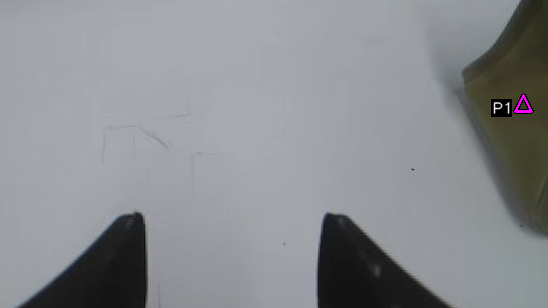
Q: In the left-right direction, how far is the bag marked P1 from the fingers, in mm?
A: Right: 211 millimetres.
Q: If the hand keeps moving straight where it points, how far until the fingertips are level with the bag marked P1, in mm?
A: 255 millimetres.
